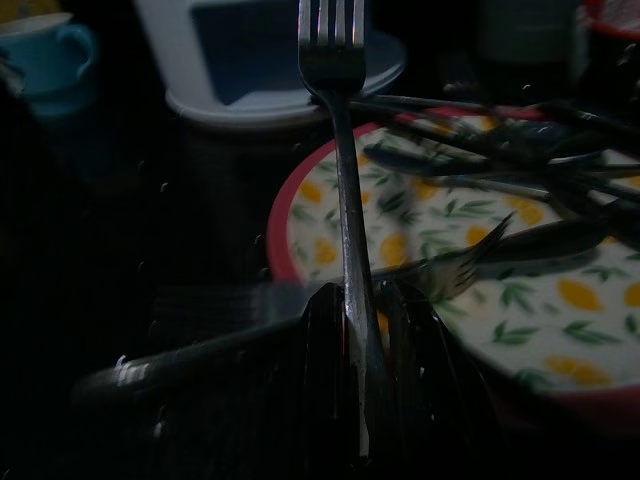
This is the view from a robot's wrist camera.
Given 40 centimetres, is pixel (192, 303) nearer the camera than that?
Yes.
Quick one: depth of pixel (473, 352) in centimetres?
14.0
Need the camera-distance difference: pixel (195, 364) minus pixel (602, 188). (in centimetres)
-3.6
